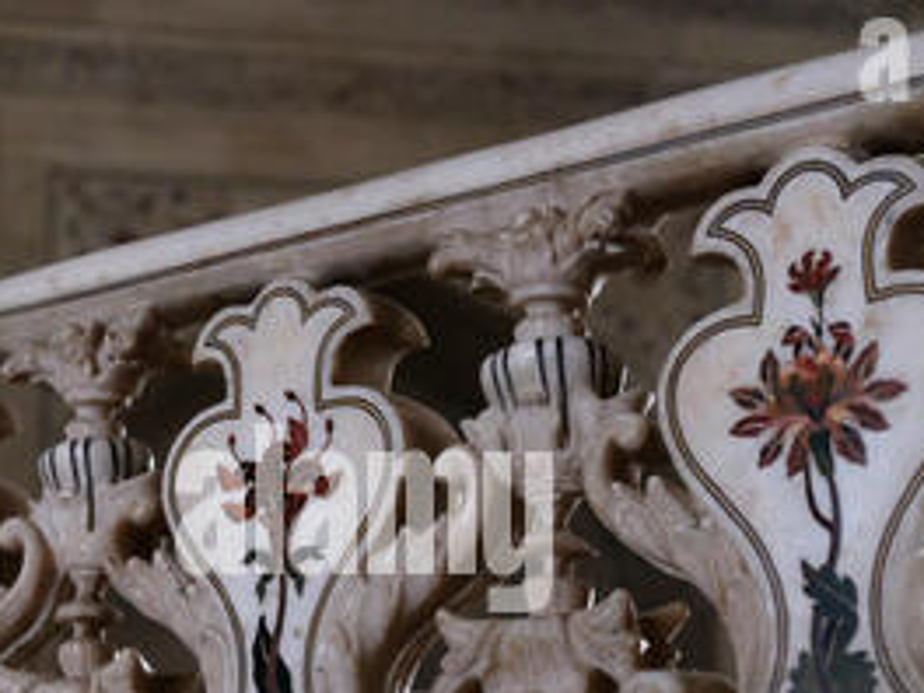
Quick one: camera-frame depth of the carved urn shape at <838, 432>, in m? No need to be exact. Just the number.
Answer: 2.1
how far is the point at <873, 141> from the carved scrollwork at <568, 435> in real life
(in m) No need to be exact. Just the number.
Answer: 0.3
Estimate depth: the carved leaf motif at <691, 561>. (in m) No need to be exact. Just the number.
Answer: 2.1
